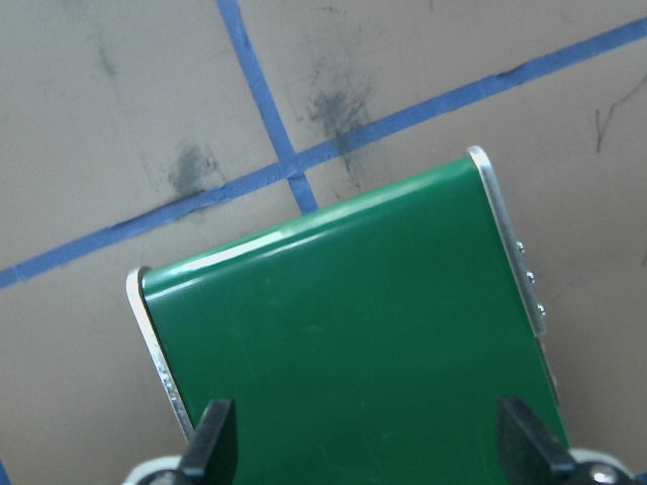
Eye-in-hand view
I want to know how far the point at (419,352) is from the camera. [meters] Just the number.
0.197

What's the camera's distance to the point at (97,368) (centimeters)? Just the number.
27.8

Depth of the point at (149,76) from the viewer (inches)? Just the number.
10.4

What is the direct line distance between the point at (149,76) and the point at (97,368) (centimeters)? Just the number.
17.4

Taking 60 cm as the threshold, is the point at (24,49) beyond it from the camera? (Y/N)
N.

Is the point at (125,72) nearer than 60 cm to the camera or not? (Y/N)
Y.

